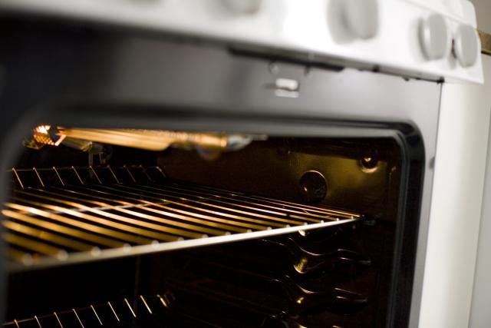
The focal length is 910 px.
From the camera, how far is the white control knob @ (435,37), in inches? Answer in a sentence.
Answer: The z-distance from the camera to the white control knob @ (435,37) is 35.9 in.
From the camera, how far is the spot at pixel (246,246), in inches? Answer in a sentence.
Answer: The z-distance from the camera to the spot at pixel (246,246) is 43.2 in.
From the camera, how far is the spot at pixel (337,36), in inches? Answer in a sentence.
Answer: The z-distance from the camera to the spot at pixel (337,36) is 31.9 in.
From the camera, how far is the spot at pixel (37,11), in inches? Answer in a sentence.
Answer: The z-distance from the camera to the spot at pixel (37,11) is 24.5 in.
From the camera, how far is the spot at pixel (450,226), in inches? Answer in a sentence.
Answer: The z-distance from the camera to the spot at pixel (450,226) is 44.5 in.
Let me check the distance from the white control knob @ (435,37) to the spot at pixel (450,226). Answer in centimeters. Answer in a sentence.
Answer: Taking depth into account, the white control knob @ (435,37) and the spot at pixel (450,226) are 30.5 cm apart.
